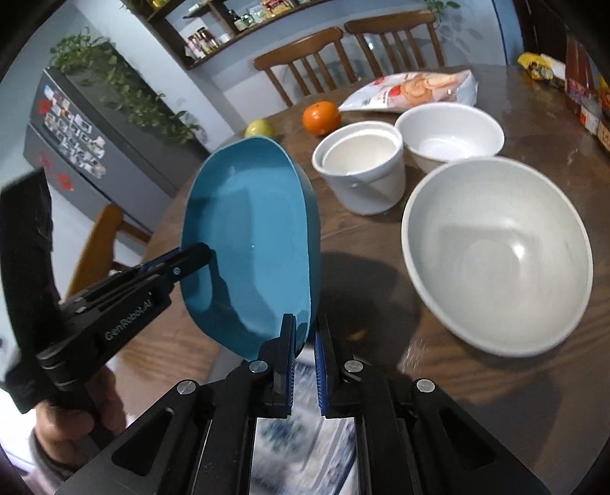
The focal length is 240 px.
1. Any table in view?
yes
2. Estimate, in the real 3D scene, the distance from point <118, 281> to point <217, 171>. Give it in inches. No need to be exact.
5 inches
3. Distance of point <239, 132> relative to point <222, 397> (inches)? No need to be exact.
25 inches
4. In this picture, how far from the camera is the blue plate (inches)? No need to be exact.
7 inches
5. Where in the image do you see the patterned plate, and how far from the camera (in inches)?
<305, 430>, 6 inches
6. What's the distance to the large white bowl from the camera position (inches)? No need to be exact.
5 inches
